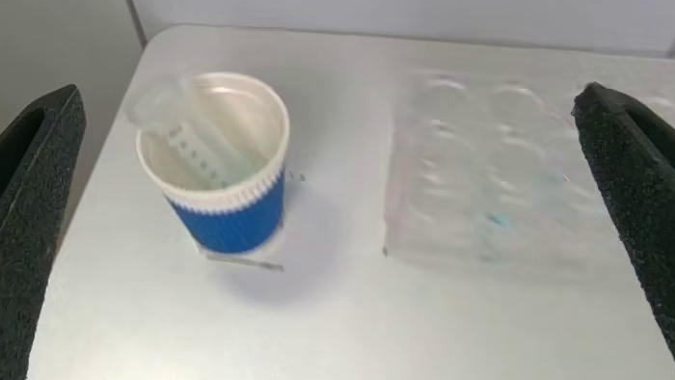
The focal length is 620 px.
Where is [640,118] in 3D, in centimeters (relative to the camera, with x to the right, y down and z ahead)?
(5.2, -1.3, 11.2)

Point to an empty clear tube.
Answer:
(190, 137)

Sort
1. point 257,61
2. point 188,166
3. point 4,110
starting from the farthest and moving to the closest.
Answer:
point 4,110, point 257,61, point 188,166

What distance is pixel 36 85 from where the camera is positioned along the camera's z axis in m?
0.629

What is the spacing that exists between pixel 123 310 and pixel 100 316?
14mm

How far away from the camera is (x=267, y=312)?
1.217ft

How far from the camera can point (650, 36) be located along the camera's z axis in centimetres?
43.2

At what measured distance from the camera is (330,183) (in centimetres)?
41.8

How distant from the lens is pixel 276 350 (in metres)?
0.359

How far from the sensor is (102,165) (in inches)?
16.93

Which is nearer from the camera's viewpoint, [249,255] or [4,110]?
[249,255]

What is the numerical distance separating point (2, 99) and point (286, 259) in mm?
467

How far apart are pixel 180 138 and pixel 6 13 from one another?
32.4cm

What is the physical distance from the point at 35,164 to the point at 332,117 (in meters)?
0.361

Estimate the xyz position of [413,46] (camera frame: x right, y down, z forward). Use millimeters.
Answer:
(56, -109, 469)

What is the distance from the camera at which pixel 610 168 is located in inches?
4.58

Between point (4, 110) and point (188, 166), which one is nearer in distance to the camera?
point (188, 166)

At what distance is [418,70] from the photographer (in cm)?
45.8
